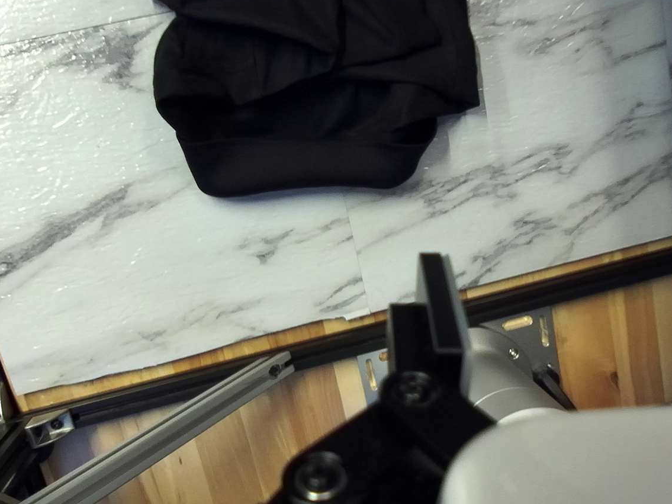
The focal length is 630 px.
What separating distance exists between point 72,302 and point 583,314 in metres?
0.454

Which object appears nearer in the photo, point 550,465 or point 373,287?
point 550,465

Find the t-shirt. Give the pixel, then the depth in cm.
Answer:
[307, 159], 49.5 cm

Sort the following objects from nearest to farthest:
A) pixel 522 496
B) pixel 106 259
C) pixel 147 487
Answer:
pixel 522 496, pixel 106 259, pixel 147 487

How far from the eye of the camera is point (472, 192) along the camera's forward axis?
0.544 meters

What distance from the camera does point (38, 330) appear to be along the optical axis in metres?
0.523

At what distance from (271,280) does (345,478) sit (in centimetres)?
44.9

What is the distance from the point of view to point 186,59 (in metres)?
0.478

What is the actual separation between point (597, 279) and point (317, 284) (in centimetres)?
25.7

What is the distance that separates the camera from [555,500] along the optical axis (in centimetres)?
6.5

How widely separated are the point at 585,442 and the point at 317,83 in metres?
0.452

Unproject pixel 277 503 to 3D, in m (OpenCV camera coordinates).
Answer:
(-0.008, 0.037, 0.090)

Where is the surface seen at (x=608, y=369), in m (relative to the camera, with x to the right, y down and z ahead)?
(0.266, 0.115, 0.595)

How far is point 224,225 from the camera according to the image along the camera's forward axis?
52.6 cm

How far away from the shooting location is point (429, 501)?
10.3cm

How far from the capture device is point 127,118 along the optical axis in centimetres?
50.2

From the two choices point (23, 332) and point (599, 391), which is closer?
point (23, 332)

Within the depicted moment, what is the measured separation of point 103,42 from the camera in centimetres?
49.1
